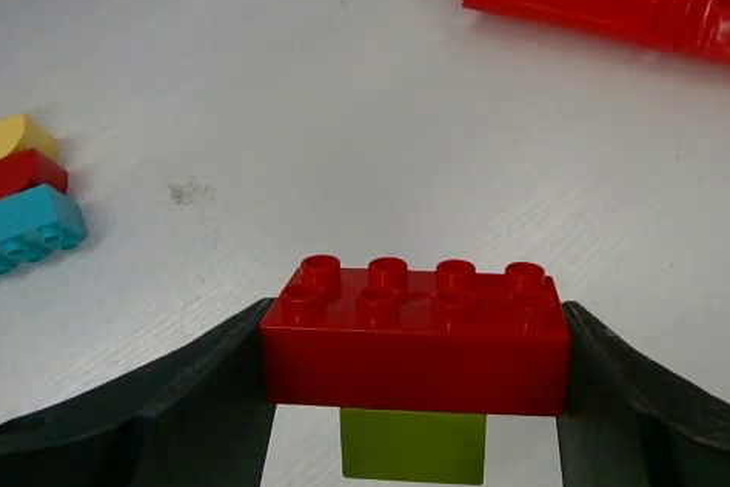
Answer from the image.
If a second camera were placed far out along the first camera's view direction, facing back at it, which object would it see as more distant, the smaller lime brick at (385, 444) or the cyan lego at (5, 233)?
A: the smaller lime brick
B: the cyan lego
A

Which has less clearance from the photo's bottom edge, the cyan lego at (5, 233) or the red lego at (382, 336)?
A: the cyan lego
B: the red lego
B

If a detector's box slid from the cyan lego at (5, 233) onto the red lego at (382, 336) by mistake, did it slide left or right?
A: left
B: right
B

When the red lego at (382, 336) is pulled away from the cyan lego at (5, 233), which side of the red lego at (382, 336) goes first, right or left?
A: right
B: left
A

